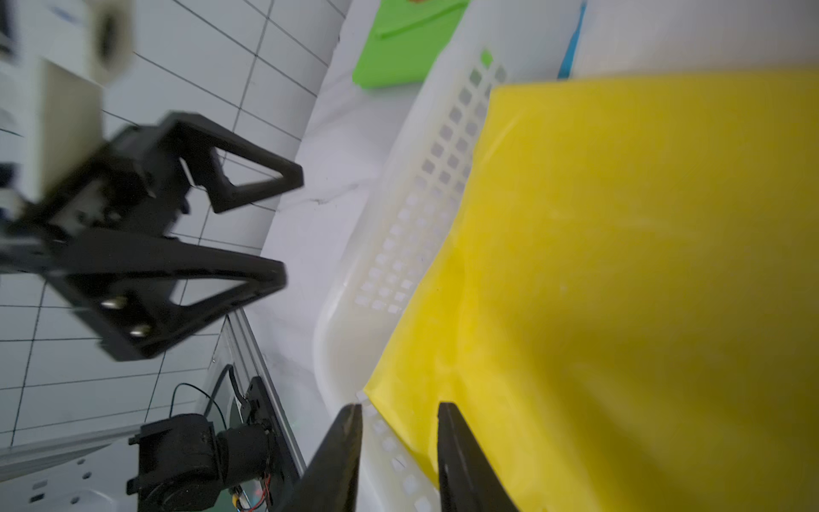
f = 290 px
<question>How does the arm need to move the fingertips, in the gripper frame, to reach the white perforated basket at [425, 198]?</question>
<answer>Right: 15 mm, up: 35 mm, forward: 124 mm</answer>
